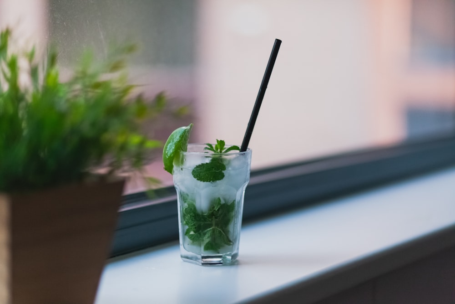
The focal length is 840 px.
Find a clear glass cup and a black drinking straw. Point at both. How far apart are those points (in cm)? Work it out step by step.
Clear glass cup: pixel (210, 203), depth ≈ 86.1 cm
Black drinking straw: pixel (260, 95), depth ≈ 89.2 cm
Offset across the image ≈ 12.5 cm
Depth offset = 89.2 − 86.1 = 3.1 cm
Total distance = √(offset across the image² + depth offset²) = √(12.5² + 3.1²) = 12.9 cm
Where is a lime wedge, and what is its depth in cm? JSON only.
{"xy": [175, 146], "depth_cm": 87.0}
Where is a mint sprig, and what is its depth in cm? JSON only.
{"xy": [209, 224], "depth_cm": 86.8}
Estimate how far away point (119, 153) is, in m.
0.694
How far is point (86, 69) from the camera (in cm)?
68.7
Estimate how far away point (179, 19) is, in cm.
112.4
